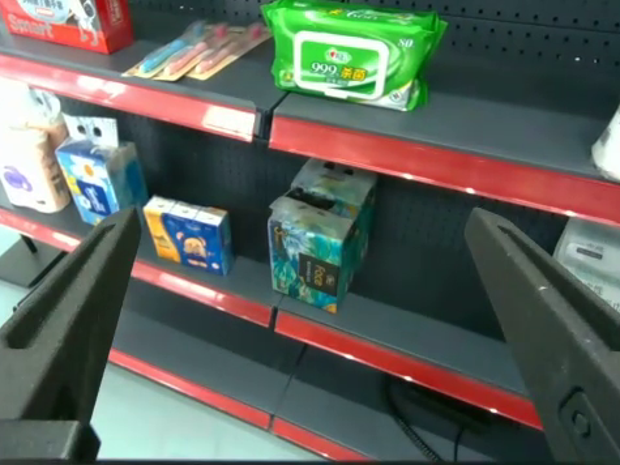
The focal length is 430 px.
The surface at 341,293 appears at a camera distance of 78.4 centimeters.
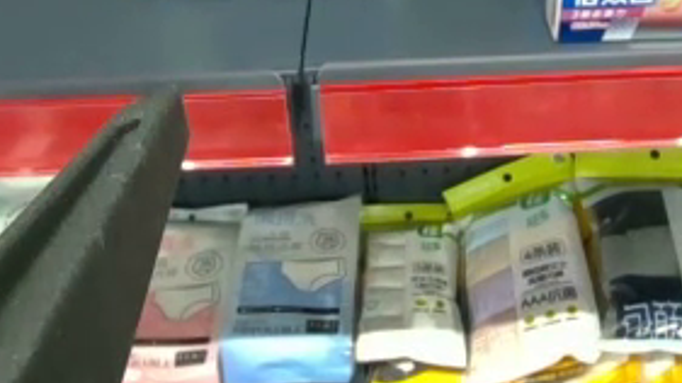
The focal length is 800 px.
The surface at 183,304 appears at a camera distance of 77.9 centimeters.
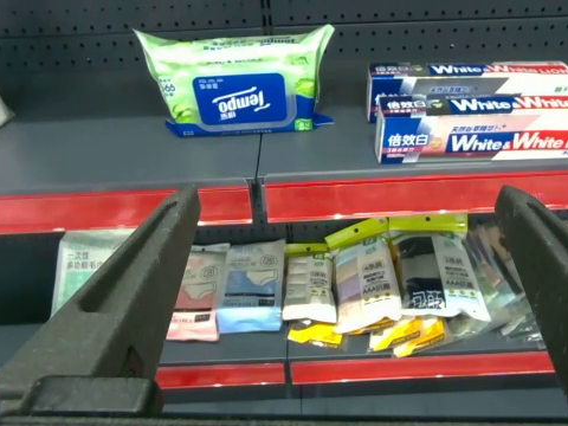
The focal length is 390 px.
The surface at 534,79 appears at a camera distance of 41.3 centimeters.
